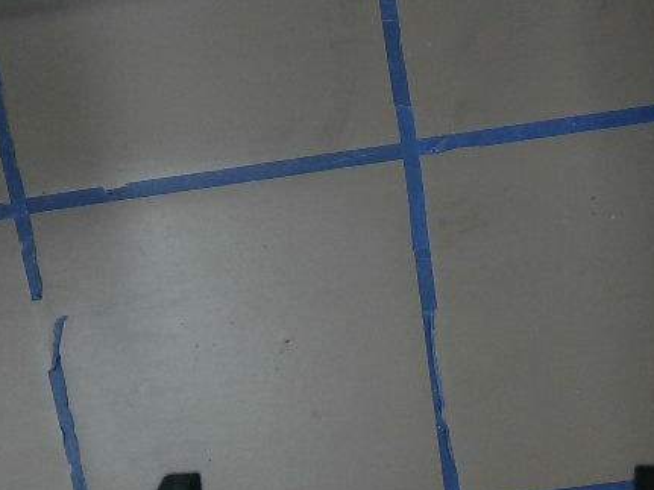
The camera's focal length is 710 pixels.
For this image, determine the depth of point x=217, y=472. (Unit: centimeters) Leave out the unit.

46.8

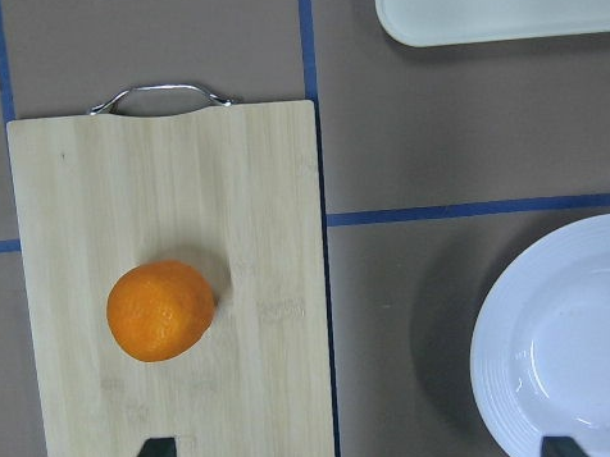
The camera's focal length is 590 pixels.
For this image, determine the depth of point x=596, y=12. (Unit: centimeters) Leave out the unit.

44.7

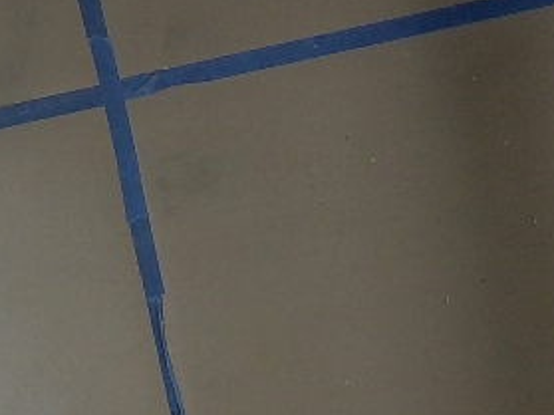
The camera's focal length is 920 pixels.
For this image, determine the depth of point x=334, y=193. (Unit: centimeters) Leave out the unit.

46.2

